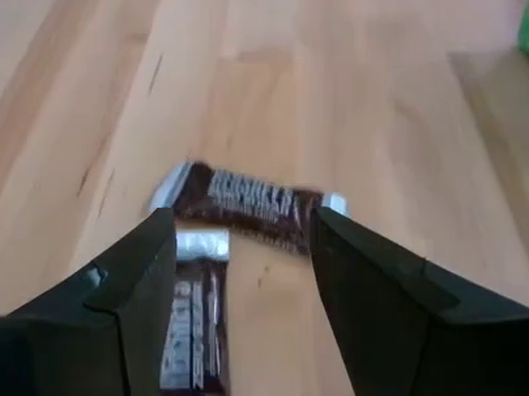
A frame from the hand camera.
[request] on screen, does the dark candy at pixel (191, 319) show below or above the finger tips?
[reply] The dark candy at pixel (191, 319) appears below the finger tips in the picture.
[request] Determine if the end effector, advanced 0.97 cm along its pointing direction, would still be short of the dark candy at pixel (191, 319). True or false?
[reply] True.
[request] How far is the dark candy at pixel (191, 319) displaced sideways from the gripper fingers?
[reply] About 1.8 cm left, I think.
